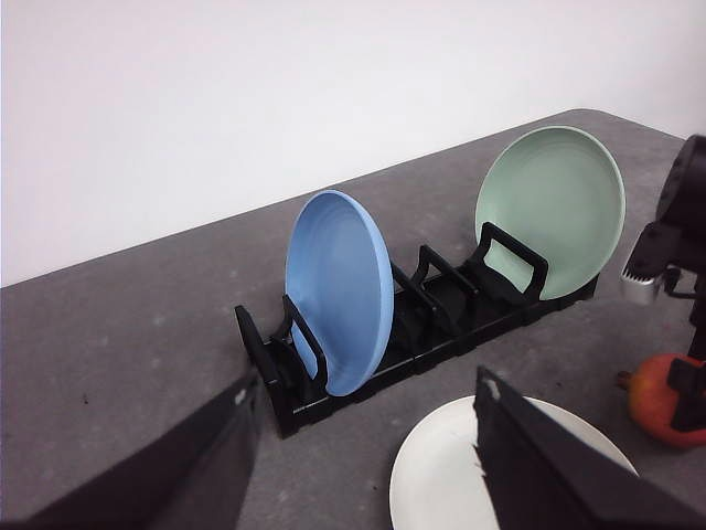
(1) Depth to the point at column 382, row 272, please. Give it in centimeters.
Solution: around 41 centimeters
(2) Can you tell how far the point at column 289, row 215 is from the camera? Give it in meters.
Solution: around 0.81 meters
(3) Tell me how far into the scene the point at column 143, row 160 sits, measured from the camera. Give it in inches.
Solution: around 28 inches
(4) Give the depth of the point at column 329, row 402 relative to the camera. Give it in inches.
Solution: around 19 inches
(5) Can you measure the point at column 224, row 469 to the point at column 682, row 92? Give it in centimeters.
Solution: around 147 centimeters
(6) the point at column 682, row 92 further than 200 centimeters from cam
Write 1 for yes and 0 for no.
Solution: 0
